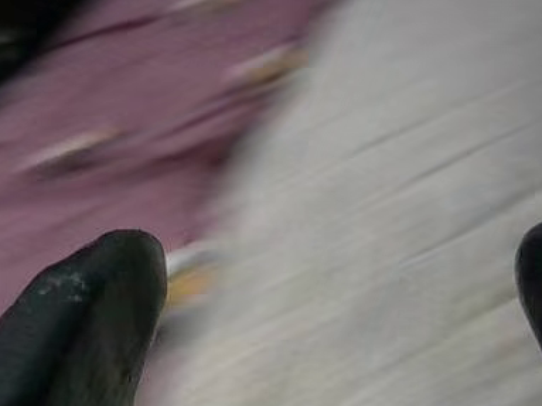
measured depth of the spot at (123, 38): 1035 millimeters
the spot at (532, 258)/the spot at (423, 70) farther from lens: the spot at (423, 70)
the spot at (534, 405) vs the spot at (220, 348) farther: the spot at (220, 348)
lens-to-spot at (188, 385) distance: 478 millimeters
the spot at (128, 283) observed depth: 86 millimeters
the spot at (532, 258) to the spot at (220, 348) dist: 434 millimeters
